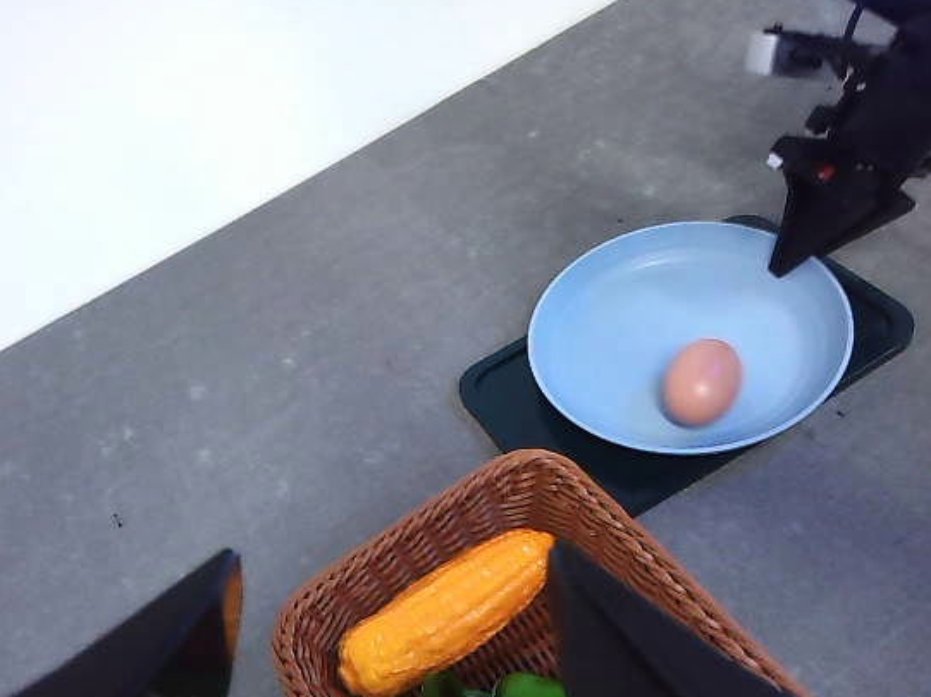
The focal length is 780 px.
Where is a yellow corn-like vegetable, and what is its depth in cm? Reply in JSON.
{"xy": [462, 603], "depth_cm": 42.0}
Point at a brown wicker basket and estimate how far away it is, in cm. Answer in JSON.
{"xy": [534, 489], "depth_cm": 46.2}
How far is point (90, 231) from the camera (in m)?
0.763
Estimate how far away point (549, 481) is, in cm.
45.5
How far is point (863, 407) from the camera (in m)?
0.496
